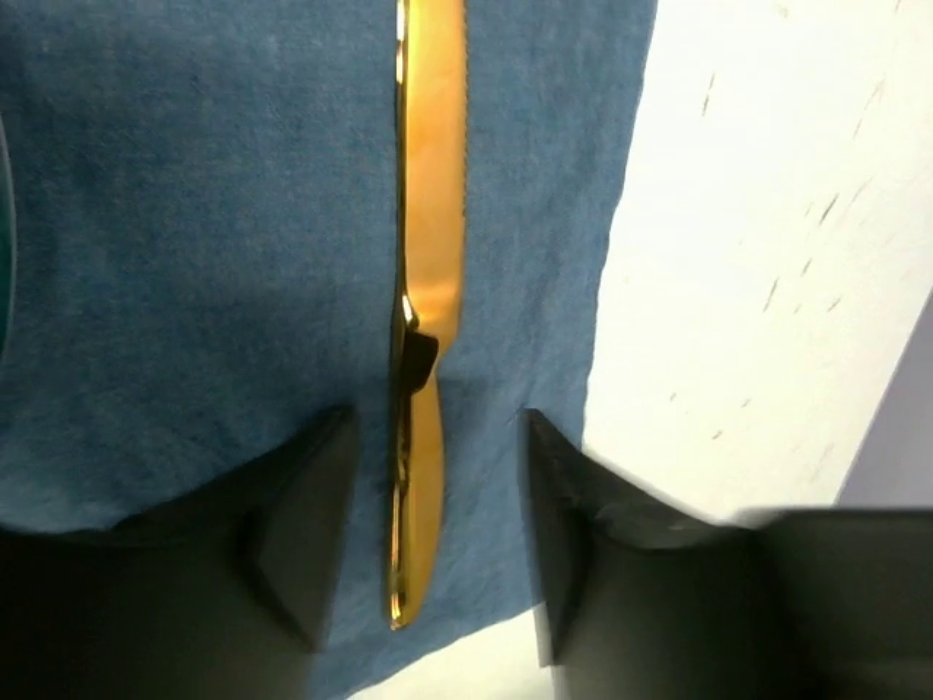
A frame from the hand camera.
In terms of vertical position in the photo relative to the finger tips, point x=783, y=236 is further up.
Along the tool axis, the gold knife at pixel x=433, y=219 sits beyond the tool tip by 3.0 cm.
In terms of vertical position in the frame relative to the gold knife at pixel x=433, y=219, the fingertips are further down.
